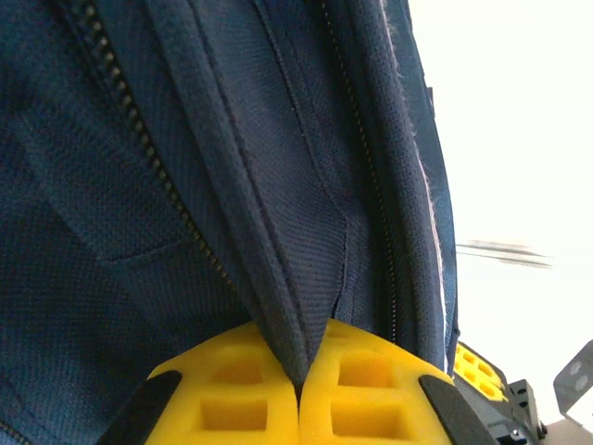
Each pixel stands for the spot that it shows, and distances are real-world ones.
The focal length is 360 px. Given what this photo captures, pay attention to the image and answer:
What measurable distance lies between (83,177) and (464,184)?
29.80 inches

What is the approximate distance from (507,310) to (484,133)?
0.41m

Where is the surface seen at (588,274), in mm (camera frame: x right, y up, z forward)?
(615, -113, 751)

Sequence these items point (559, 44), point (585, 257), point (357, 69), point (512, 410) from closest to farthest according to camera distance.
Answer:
point (357, 69), point (512, 410), point (559, 44), point (585, 257)

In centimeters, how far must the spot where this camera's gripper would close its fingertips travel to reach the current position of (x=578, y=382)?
21.9

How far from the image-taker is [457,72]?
529mm

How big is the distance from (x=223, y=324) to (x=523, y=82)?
576 mm

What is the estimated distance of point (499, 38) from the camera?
0.47 meters

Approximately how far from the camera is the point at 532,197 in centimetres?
67.3

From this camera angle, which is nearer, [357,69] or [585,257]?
[357,69]

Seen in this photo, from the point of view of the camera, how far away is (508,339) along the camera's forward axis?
2.442 ft

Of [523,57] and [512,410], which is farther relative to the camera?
[523,57]

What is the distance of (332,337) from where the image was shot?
78mm

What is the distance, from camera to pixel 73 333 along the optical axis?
3.34 inches

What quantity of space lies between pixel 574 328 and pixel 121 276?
88.7cm

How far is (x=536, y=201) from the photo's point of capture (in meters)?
0.68

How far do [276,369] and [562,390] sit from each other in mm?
245

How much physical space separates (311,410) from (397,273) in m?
0.04

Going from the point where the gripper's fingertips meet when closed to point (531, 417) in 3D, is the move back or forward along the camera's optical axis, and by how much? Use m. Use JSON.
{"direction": "forward", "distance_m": 0.130}

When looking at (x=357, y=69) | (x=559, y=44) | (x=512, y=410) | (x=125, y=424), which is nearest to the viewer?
(x=125, y=424)

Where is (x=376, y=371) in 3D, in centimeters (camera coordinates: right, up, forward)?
(1.5, -2.8, 6.8)

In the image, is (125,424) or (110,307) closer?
(125,424)

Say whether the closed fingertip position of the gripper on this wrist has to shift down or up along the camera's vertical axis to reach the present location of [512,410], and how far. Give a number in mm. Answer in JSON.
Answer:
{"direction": "down", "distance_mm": 84}

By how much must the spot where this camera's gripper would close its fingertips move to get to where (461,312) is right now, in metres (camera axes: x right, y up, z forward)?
(0.373, -0.177, 0.714)

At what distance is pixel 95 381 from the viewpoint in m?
0.09

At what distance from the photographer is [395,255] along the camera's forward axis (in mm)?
87

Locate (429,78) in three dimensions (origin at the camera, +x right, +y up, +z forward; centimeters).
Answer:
(20.7, 22.0, 55.6)
